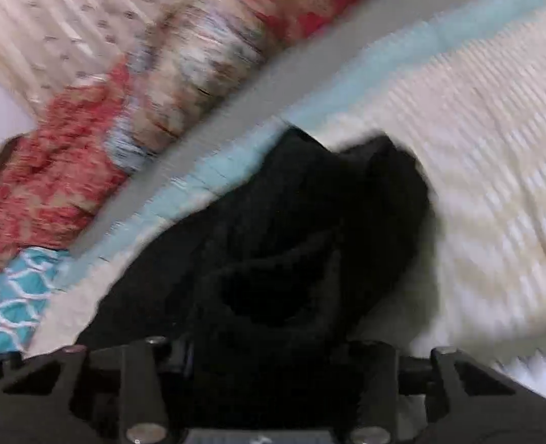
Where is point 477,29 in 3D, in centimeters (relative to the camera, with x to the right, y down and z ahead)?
(19.2, -18.1, 28.4)

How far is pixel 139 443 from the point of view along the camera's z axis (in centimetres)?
5.1

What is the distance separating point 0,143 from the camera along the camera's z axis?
120.0cm

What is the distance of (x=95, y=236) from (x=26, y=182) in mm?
449

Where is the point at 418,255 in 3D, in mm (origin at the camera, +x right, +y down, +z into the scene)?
(77, 17, 188)

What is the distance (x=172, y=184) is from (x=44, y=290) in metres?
0.46

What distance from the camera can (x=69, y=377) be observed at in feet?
0.22

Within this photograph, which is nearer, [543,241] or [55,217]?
[543,241]

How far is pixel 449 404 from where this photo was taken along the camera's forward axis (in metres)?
0.06

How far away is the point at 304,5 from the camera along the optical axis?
1.597ft

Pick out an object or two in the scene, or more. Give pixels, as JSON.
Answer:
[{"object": "pants", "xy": [318, 214]}]

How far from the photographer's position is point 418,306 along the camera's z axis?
0.556 feet

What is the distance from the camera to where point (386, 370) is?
78 millimetres

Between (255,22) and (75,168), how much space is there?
0.58 metres

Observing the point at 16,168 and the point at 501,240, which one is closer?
the point at 501,240

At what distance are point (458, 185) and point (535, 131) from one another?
6.1cm

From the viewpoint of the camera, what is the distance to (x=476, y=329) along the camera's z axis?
0.460 feet

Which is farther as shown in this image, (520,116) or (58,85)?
(58,85)
